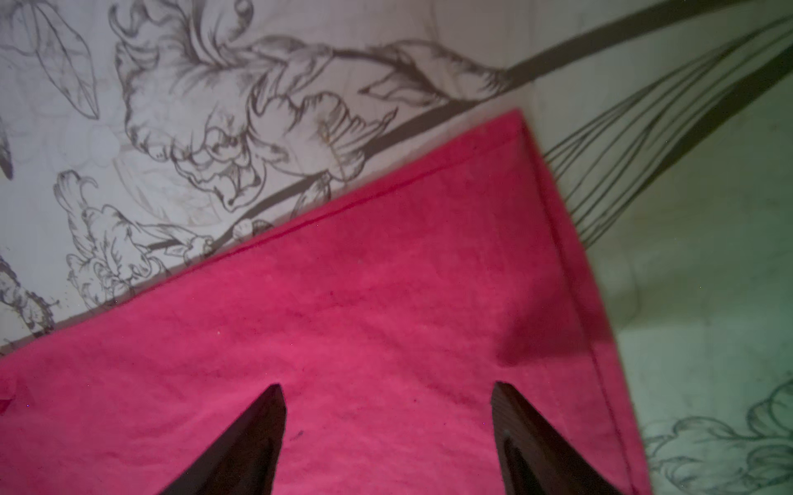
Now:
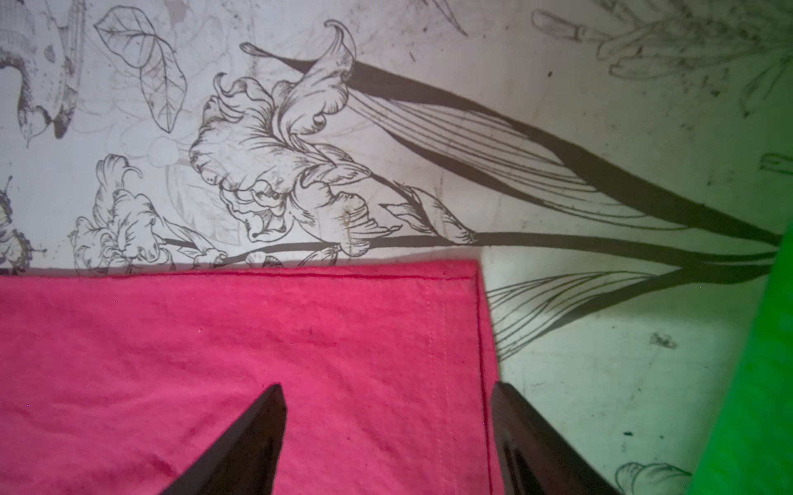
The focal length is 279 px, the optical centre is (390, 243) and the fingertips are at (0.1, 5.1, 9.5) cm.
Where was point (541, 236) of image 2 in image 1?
[613, 26]
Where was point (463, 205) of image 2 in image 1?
[475, 35]
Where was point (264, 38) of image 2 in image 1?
out of view
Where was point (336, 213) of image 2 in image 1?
[310, 131]
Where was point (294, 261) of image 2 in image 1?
[284, 216]
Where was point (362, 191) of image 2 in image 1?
[330, 83]
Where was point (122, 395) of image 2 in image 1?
[180, 418]
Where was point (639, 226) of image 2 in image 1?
out of view
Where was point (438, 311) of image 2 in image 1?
[481, 206]
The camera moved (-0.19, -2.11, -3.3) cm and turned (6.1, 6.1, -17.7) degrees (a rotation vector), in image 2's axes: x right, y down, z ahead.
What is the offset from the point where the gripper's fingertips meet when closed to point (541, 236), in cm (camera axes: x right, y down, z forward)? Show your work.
Same point in image 1: (613, 26)
Lens distortion: small, but non-square pixels can throw off triangulation
Estimated depth ≈ 11.0 cm
Right of the camera = (x - centre x) × depth / focal length = (541 - 390) × 11.0 / 279 = 6.0 cm
Down from the camera = (y - centre y) × depth / focal length = (236 - 243) × 11.0 / 279 = -0.3 cm
From the fingertips = (right, down, depth) - fingertips = (6.0, -0.3, 11.0) - (0.1, 5.1, 9.5) = (5.9, -5.4, 1.5) cm
Between the fingers? no
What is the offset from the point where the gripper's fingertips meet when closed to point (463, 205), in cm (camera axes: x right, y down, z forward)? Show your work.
Same point in image 1: (475, 35)
Lens distortion: small
With the camera's turn undone = (475, 35) rotated by (-6.1, -6.1, 17.7) degrees = (488, 111)
Parallax in y = 111 - 205 = -94 px
Pixels from centre = 111 - 243 = -132 px
Depth = (focal length × move down - pixels from centre × move ahead) / parallax = (279 × (-2.11) - (-132) × (-3.3)) / (-94) = (-588.69 - 435.6) / (-94) = -1024.29 / (-94) = 10.9 cm
Right of the camera = (x - centre x) × depth / focal length = (463 - 390) × 10.9 / 279 = 2.9 cm
Down from the camera = (y - centre y) × depth / focal length = (205 - 243) × 10.9 / 279 = -1.5 cm
From the fingertips = (right, down, depth) - fingertips = (2.9, -1.5, 10.9) - (0.1, 5.1, 9.5) = (2.8, -6.6, 1.4) cm
Between the fingers? no
